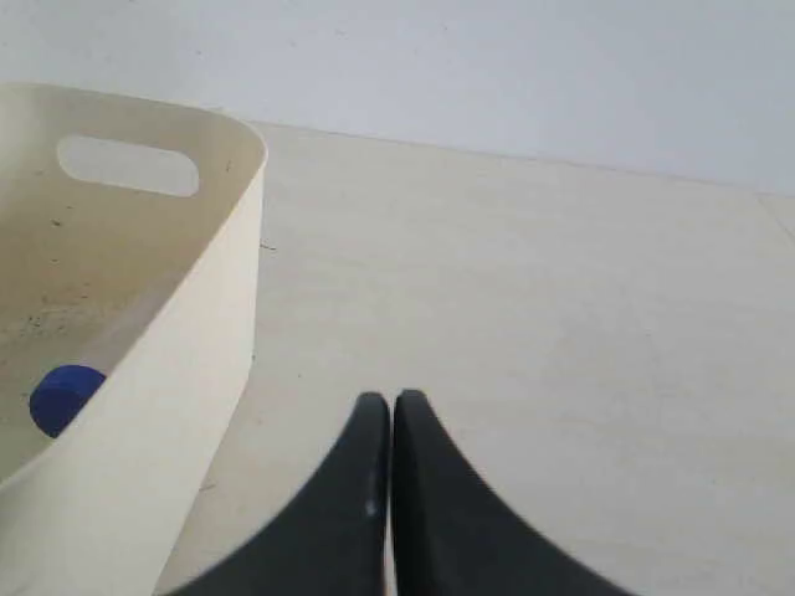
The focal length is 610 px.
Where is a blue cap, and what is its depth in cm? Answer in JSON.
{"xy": [65, 396], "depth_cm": 25.4}
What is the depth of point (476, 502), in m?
0.08
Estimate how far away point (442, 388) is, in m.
0.37
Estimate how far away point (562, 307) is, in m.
0.45
